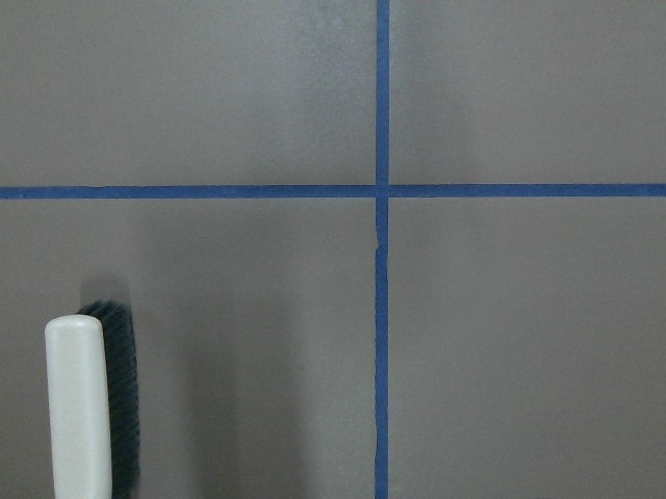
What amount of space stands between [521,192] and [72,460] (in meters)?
0.374

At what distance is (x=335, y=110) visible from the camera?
0.374 m

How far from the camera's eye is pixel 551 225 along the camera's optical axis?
36.9 cm

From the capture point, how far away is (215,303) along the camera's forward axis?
37.7 cm

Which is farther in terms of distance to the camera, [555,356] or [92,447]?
[555,356]

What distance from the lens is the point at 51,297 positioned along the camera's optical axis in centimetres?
38.1

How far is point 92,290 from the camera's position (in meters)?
0.380

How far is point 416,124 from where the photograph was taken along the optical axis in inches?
14.65

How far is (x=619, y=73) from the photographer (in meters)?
0.367

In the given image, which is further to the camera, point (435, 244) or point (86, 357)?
point (435, 244)

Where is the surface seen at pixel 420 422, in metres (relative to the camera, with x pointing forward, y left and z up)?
(0.371, -0.067, -0.135)

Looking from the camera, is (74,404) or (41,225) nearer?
(74,404)

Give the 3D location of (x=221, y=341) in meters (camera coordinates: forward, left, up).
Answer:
(0.377, 0.089, -0.073)

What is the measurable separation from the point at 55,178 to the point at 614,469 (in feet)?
1.610

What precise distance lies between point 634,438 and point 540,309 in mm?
121

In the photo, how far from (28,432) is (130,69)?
30.0 cm

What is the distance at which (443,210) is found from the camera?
37.1 cm

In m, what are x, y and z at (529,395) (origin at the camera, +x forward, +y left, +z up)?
(0.369, -0.149, -0.113)

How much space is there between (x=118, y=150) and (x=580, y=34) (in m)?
0.370

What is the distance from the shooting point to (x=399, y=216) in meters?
0.372

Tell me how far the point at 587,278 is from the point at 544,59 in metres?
0.171
